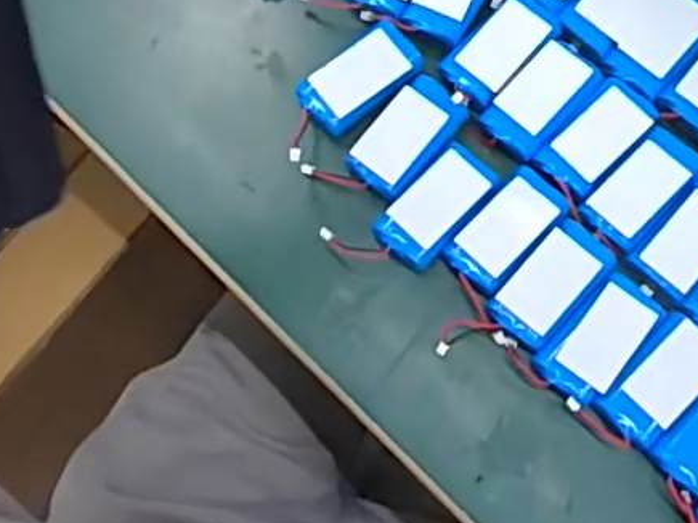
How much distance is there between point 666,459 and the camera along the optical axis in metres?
0.444

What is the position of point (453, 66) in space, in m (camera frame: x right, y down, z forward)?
(0.058, -0.108, 0.497)

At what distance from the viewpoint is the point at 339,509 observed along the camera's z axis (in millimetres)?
634

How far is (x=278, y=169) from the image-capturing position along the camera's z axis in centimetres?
51.0

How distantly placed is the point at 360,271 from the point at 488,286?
7.1 centimetres

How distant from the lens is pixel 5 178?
29.0cm

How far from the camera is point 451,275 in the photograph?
0.480m

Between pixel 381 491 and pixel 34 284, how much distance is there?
306 millimetres

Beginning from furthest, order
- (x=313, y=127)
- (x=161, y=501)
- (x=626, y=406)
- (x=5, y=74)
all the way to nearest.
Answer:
(x=161, y=501)
(x=313, y=127)
(x=626, y=406)
(x=5, y=74)

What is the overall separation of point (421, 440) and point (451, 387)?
1.27 inches

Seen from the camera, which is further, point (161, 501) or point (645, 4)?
point (161, 501)

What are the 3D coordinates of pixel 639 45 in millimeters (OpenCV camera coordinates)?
(161, -120, 492)

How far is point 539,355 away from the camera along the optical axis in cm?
46.1

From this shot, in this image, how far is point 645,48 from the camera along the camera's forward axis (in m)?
0.491

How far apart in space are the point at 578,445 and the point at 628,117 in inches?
7.02

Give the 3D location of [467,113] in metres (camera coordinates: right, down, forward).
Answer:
(0.066, -0.082, 0.496)

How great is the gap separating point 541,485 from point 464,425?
50 mm

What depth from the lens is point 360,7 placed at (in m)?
0.518

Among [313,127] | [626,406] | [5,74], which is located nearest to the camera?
[5,74]

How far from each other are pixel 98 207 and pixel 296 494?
254 millimetres

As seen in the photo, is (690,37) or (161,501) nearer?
(690,37)

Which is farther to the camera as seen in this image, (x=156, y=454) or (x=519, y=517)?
(x=156, y=454)

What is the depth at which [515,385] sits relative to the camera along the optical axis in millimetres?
465
